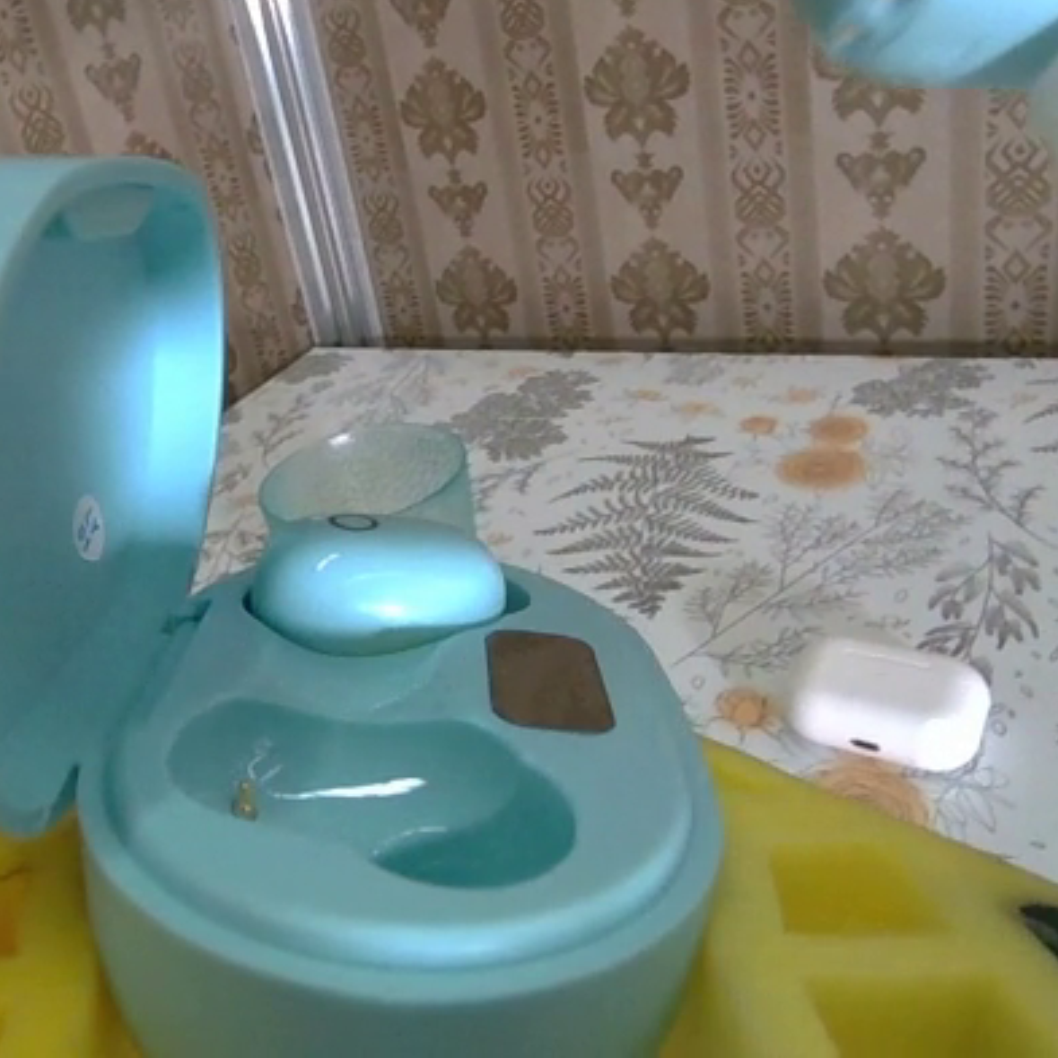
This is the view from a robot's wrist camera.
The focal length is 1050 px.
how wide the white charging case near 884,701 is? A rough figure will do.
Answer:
roughly 4 centimetres
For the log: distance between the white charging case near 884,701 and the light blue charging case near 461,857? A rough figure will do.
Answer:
roughly 32 centimetres
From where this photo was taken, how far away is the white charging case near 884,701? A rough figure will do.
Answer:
Estimated at 33 centimetres.
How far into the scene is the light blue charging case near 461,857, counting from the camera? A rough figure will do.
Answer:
The camera is 6 centimetres from the light blue charging case near 461,857.
